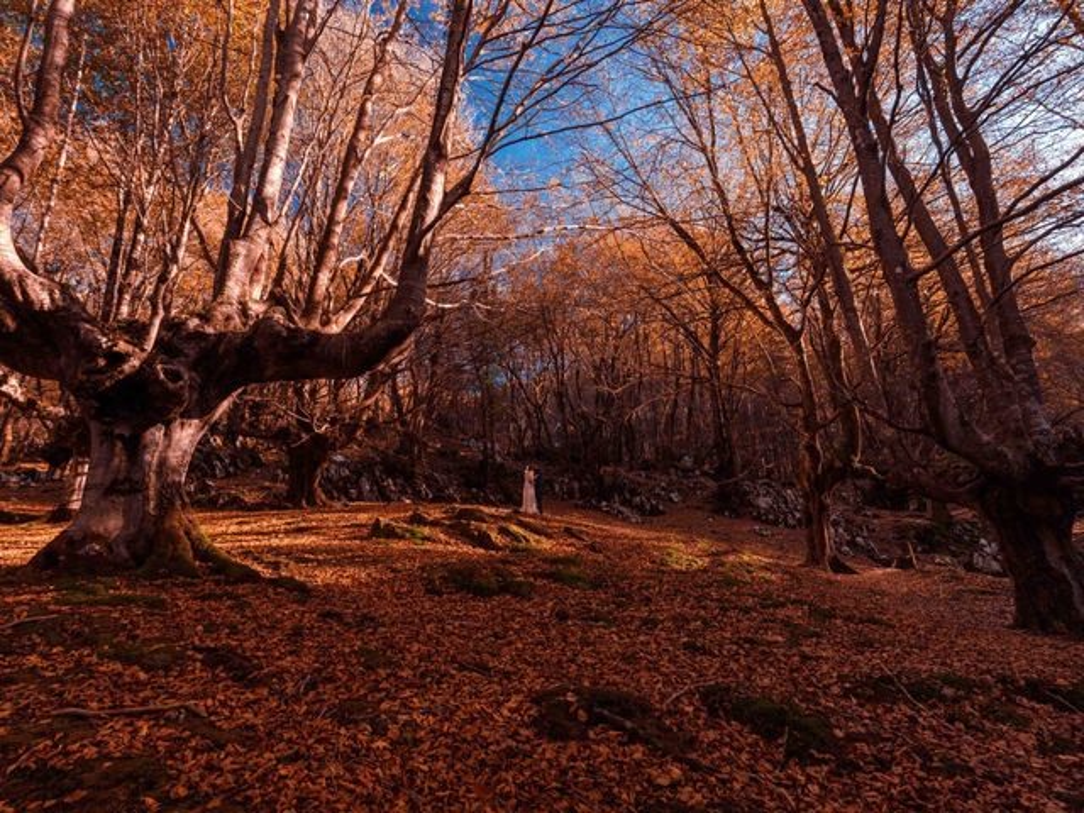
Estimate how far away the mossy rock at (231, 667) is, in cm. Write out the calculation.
Opposite edges: (195, 645), (258, 681)
Physical size ≈ 41.9 cm
Size in pixels = sqrt((258 - 195)^2 + (681 - 645)^2) = 73 px
Focal length ≈ 520 px
Distance from the camera = focal length * physical size / size in pixels = 520 * 41.9 / 73 = 298.5 cm
